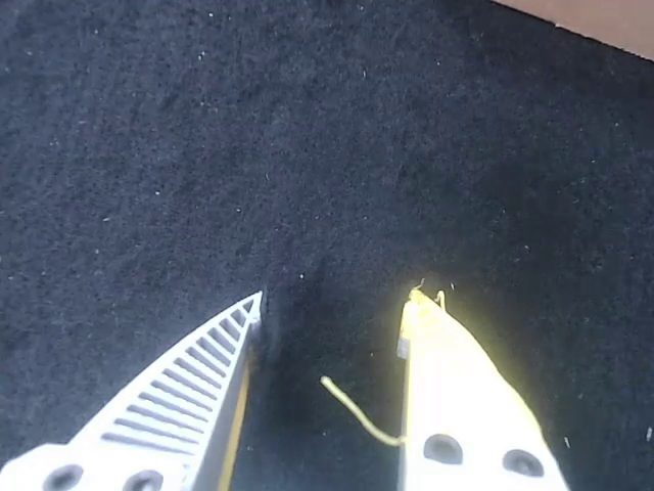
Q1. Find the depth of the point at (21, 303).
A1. About 151 millimeters

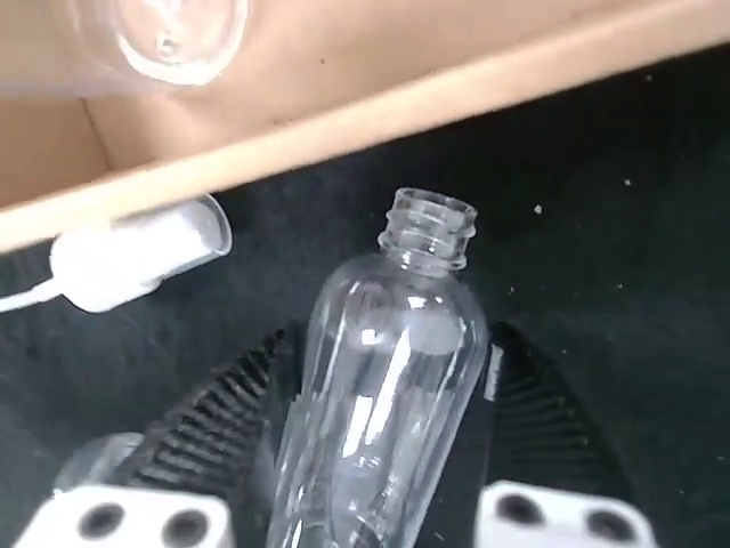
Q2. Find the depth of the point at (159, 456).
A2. About 88 millimeters

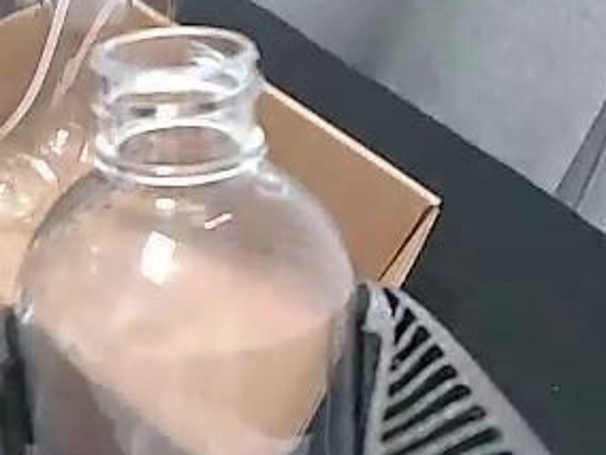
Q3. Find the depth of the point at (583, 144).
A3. About 643 millimeters

